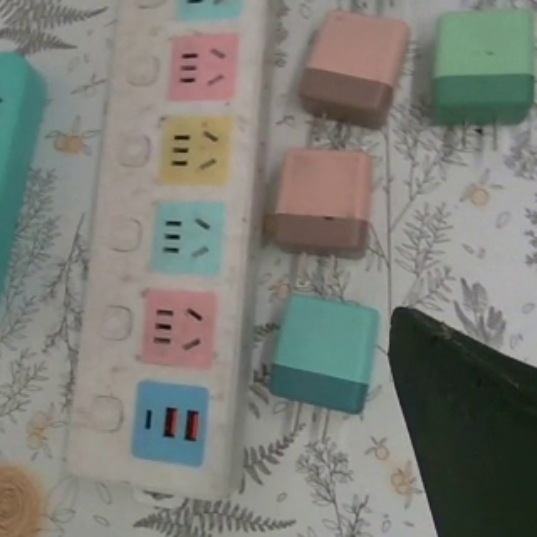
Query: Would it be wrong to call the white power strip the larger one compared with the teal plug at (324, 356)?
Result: no
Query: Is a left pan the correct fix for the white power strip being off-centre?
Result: yes
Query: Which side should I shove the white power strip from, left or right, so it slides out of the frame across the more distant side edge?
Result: left
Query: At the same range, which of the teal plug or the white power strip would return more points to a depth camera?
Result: the white power strip
